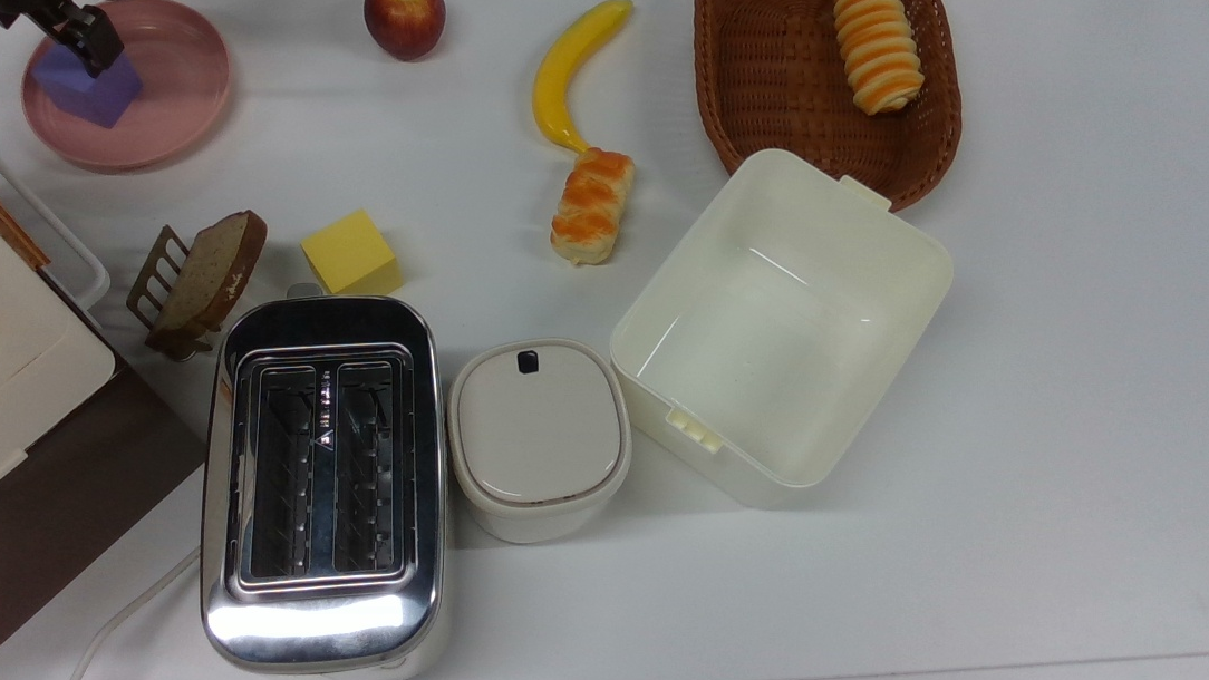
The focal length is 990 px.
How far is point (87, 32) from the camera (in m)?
0.823
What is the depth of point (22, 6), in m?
0.789
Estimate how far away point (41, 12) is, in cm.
82.7
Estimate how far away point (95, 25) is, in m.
0.827
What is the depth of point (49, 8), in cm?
81.6
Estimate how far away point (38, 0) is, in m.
0.794
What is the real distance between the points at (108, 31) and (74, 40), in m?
0.037
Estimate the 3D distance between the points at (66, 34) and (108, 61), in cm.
4.0
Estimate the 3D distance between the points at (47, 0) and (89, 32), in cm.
3.9
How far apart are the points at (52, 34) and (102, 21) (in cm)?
5.0
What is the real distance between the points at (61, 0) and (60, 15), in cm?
1.2
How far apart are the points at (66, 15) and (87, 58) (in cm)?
5.3
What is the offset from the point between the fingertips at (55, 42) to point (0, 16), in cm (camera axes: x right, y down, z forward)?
-3.8, -1.9, -2.3
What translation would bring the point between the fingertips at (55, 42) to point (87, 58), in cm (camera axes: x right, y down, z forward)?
5.0, 2.5, -4.6
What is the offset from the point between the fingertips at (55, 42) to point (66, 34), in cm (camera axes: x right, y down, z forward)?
3.9, 0.7, -6.1
